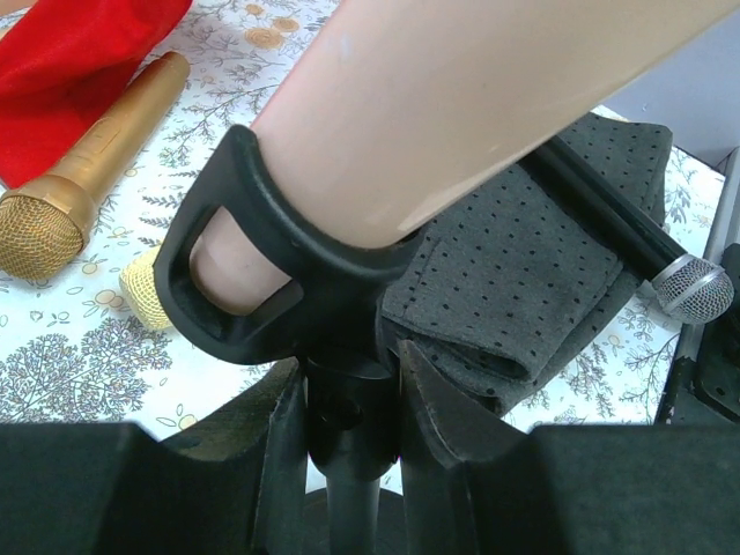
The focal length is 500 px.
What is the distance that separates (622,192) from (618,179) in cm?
1.8

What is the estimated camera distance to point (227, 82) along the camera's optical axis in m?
0.445

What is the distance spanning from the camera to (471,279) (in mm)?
353

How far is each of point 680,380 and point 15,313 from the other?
0.441m

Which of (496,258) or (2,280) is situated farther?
(496,258)

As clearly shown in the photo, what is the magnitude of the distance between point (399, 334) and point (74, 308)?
193mm

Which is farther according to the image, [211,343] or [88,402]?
[88,402]

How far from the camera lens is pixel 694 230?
0.484 m

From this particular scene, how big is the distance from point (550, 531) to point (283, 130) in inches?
2.88

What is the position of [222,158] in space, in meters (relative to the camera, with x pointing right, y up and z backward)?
(-0.027, 0.022, -0.092)

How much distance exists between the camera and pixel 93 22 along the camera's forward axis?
0.332m

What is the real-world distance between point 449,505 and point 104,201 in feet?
1.120

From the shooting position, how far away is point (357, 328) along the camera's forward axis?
115 millimetres

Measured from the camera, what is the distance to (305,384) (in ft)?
0.383

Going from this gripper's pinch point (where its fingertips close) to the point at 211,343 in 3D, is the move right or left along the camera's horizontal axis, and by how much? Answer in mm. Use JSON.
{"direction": "left", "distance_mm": 31}

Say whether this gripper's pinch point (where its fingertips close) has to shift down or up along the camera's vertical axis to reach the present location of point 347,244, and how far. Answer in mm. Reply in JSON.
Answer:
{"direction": "up", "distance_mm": 26}

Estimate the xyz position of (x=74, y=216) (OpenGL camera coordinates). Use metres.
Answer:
(-0.168, 0.034, -0.279)

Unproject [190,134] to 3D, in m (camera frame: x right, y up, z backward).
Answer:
(-0.143, 0.114, -0.394)

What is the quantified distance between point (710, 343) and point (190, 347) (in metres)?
0.379

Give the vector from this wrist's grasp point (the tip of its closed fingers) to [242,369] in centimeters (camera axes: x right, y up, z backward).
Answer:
(-7.1, -3.4, -14.1)

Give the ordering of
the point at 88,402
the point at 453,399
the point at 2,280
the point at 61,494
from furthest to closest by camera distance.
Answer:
the point at 2,280
the point at 88,402
the point at 453,399
the point at 61,494

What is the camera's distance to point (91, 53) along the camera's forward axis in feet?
1.086

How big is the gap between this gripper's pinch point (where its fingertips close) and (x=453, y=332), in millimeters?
164

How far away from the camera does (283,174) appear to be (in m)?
0.090

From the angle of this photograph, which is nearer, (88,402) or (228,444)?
(228,444)

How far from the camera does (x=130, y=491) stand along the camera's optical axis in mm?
37

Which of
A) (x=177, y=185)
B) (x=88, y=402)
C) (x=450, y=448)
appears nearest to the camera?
(x=450, y=448)
